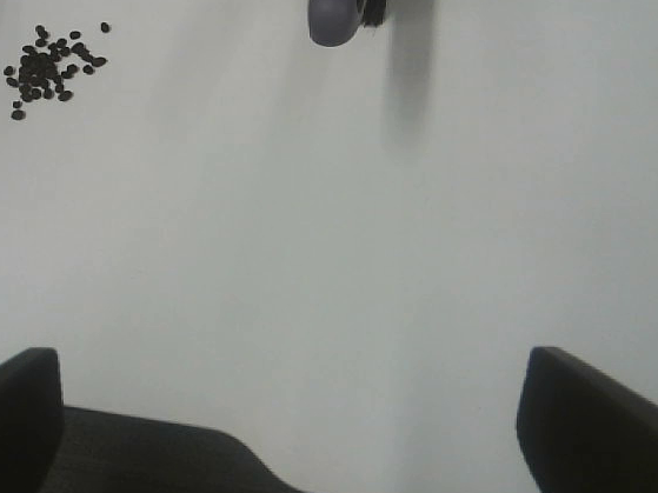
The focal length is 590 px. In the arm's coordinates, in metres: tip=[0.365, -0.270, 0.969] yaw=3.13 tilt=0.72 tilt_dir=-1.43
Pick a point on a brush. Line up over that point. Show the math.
Brush: pixel (346, 2)
Spot straight below the gripper: (335, 426)
Error right in the image ≈ 0.015 m
Error up in the image ≈ 0.201 m
Image right, in the arm's axes = (cos(yaw), sin(yaw)) = (cos(3.13), sin(3.13)) = (-1.000, 0.012)
Image up, in the arm's axes = (-sin(yaw), cos(yaw)) = (-0.012, -1.000)
Move = error right · image right + error up · image up = 0.015 · (-1.000, 0.012) + 0.201 · (-0.012, -1.000) = (-0.017, -0.201) m
New position = tip + move = (0.365, -0.270) + (-0.017, -0.201) = (0.348, -0.471) m
Length of the move = √((-0.017)² + (-0.201)²) = 0.202 m
Lined up to begin with (within 0.02 m)? 0.202 ≥ 0.02, so no
